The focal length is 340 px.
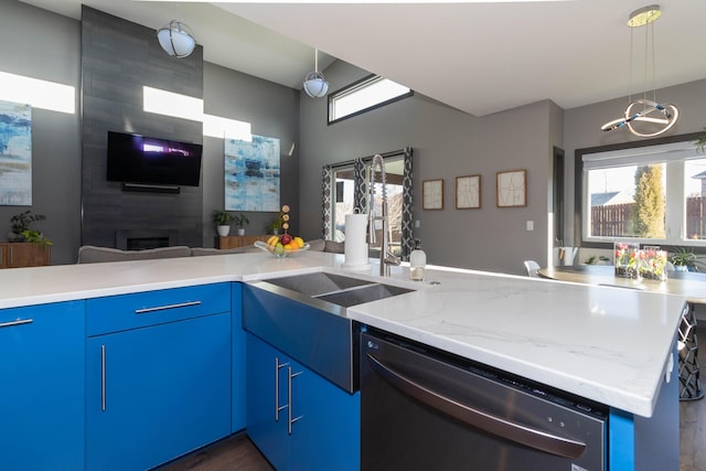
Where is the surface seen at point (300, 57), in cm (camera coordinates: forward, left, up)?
(633, 96, 326)

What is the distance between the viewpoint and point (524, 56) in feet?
9.87

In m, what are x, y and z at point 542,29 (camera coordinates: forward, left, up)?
(2.56, -1.41, 1.53)

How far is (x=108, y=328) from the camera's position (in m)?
1.30

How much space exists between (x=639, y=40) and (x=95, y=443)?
13.9 feet

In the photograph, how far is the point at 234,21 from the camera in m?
5.14

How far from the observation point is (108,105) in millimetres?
4938

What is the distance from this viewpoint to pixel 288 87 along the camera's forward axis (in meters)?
7.34

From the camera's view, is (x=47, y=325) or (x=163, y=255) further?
(x=163, y=255)

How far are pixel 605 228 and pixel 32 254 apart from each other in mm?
7246

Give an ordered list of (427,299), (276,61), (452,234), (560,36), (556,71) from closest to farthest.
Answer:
1. (427,299)
2. (560,36)
3. (556,71)
4. (452,234)
5. (276,61)

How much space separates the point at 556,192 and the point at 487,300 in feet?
13.3

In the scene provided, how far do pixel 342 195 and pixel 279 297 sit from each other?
5.53 m

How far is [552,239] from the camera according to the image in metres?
4.14

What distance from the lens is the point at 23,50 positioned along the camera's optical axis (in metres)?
4.61

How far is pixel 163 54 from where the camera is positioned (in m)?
5.40

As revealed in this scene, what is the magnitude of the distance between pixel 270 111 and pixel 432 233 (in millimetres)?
4221

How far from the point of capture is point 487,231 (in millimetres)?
4621

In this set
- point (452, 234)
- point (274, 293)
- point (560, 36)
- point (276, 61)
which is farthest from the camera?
point (276, 61)

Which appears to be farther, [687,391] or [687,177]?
[687,177]

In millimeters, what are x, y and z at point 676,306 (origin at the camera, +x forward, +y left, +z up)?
(1039, -975, -213)

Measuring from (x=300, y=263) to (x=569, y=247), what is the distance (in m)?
4.01

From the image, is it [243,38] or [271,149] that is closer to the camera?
[243,38]
